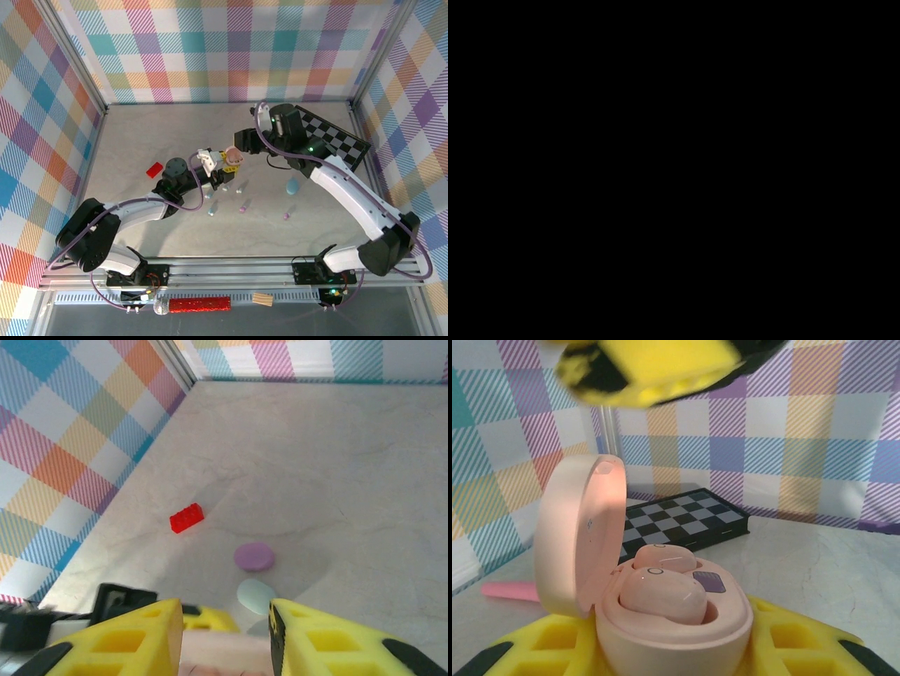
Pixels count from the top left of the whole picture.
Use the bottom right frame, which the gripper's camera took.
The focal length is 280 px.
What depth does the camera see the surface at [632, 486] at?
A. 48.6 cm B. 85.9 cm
B.
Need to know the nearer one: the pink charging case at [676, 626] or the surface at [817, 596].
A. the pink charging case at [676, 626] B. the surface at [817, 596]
A.
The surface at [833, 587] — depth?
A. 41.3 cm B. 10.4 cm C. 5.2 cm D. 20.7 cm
A.
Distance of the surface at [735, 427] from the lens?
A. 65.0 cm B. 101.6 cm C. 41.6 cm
A.
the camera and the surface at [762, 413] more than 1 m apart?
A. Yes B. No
B.
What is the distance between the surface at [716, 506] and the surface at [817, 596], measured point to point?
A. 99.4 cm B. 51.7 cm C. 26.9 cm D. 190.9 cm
C.
